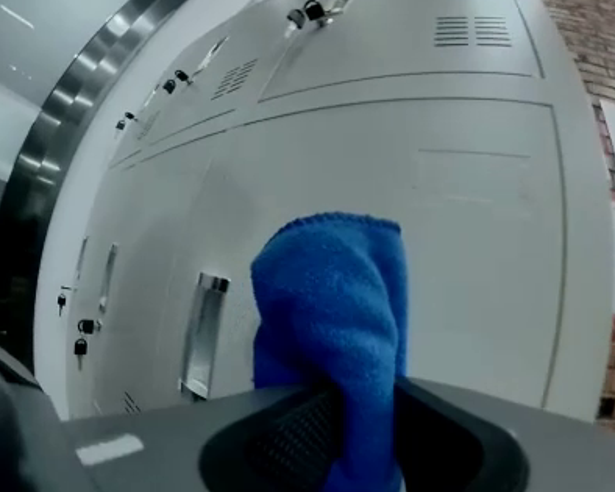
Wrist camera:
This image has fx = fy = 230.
Operator: Say the depth of the folded bright blue terry cloth at [333, 325].
1: 15.7 cm 2: 8.8 cm 3: 28.1 cm
Robot: 2
Operator: Give me the range from the camera to point [415, 228].
1: 11.5 cm 2: 17.4 cm 3: 7.6 cm
Robot: 1
Operator: Camera distance of point [395, 106]?
1: 6.7 cm 2: 14.5 cm
Robot: 2
Operator: Could you estimate how far point [362, 406] is from the camera?
1: 17.3 cm 2: 8.0 cm
Robot: 2
Operator: Give me the depth of point [568, 308].
1: 4.2 cm 2: 6.3 cm
Robot: 2
Operator: If I'm looking through this camera, how far away is point [469, 253]?
1: 18.9 cm 2: 36.8 cm 3: 9.7 cm
Robot: 3
